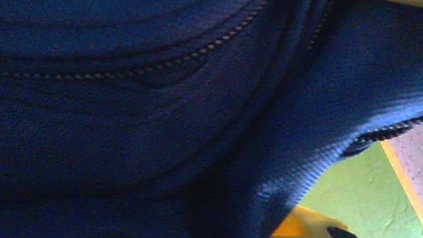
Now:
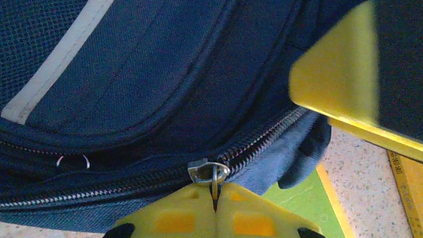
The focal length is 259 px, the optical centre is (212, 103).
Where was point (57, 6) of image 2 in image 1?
out of view
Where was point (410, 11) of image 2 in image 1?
moved
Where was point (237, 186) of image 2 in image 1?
moved
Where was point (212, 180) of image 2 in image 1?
moved
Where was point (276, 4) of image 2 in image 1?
out of view
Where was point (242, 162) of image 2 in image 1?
moved
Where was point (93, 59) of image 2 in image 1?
out of view
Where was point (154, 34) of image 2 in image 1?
out of view
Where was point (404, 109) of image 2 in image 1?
moved
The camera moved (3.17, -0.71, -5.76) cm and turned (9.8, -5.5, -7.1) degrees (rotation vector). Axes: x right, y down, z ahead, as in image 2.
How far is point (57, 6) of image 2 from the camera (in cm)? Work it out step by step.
Match in image 1: out of view, so can't triangulate
Depth ≈ 12.3 cm
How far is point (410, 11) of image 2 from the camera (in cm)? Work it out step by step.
Match in image 1: it moved, so can't triangulate
Depth ≈ 6.5 cm
